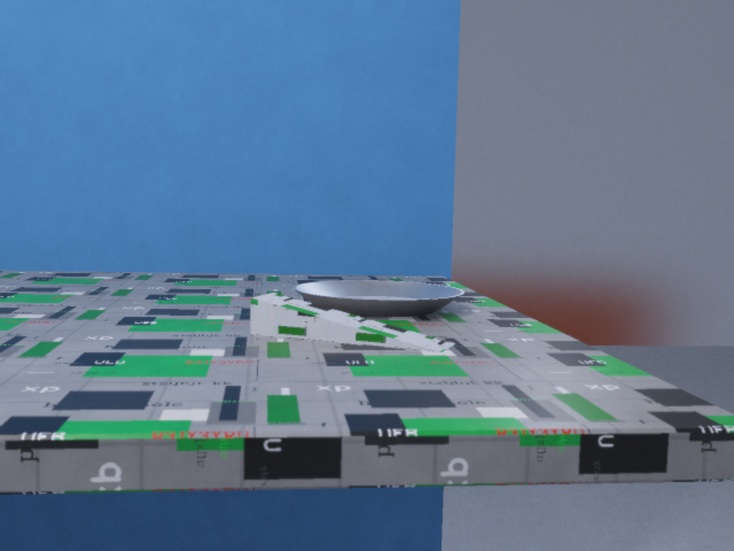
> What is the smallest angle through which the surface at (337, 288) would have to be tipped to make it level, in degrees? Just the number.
35
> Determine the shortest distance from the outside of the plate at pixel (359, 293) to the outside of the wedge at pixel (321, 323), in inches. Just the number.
3.0
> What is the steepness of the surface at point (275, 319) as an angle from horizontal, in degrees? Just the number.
90
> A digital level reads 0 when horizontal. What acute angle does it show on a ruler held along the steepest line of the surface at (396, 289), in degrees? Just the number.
35
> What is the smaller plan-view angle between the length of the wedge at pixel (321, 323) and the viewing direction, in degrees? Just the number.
70
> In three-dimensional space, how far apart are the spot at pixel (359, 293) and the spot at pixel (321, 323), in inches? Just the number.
10.8
